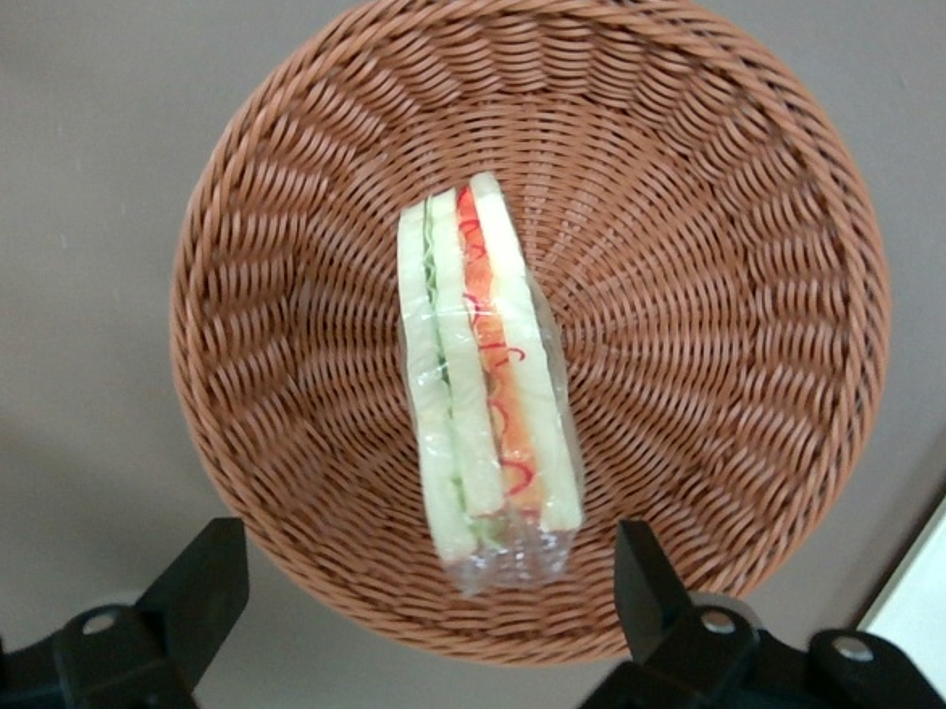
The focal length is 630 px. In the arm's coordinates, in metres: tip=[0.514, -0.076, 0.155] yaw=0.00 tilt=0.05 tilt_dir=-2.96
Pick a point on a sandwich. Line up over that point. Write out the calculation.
Sandwich: at (488, 380)
Going straight down, the gripper lands at: (450, 471)
Gap right in the image: about 0.012 m
Gap up in the image: about 0.026 m
Image right, in the arm's axes = (cos(yaw), sin(yaw)) = (cos(0.00), sin(0.00)) = (1.000, 0.000)
Image up, in the arm's axes = (-sin(yaw), cos(yaw)) = (0.000, 1.000)
Move = gap right * image right + gap up * image up = 0.012 * (1.000, 0.000) + 0.026 * (0.000, 1.000) = (0.012, 0.026) m
Target = tip + move = (0.514, -0.076) + (0.012, 0.026) = (0.526, -0.050) m
Length of the move = sqrt(0.012^2 + 0.026^2) = 0.029 m
Lined up before moving (within 0.02 m)? 0.029 >= 0.02, so no
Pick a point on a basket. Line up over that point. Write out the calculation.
Basket: at (722, 159)
Going straight down, the gripper lands at: (450, 471)
Gap right in the image: about 0.108 m
Gap up in the image: about 0.104 m
Image right, in the arm's axes = (cos(yaw), sin(yaw)) = (cos(0.00), sin(0.00)) = (1.000, 0.000)
Image up, in the arm's axes = (-sin(yaw), cos(yaw)) = (0.000, 1.000)
Move = gap right * image right + gap up * image up = 0.108 * (1.000, 0.000) + 0.104 * (0.000, 1.000) = (0.108, 0.104) m
Target = tip + move = (0.514, -0.076) + (0.108, 0.104) = (0.622, 0.028) m
Length of the move = sqrt(0.108^2 + 0.104^2) = 0.150 m
Lined up before moving (within 0.02 m)? 0.150 >= 0.02, so no
